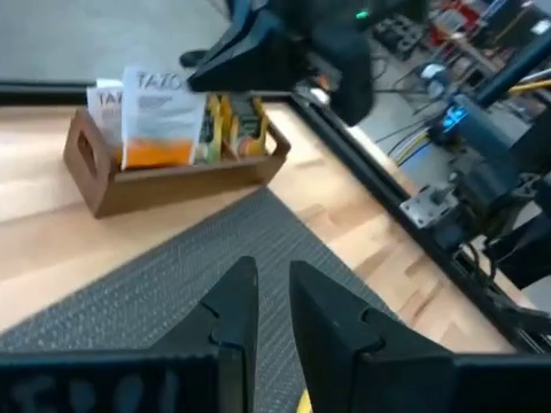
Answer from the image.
between the point at column 72, row 127 and the point at column 326, row 363 which is further from camera
Options: the point at column 326, row 363 | the point at column 72, row 127
the point at column 72, row 127
What distance separates the point at column 279, row 288 from the camera?
Options: 38.9 cm | 5.1 cm | 10.0 cm | 19.7 cm
38.9 cm
What's the camera-distance offset of the point at column 518, row 339 beyond the point at column 240, row 266?
Options: 146.5 cm | 68.0 cm | 99.8 cm | 46.3 cm
46.3 cm
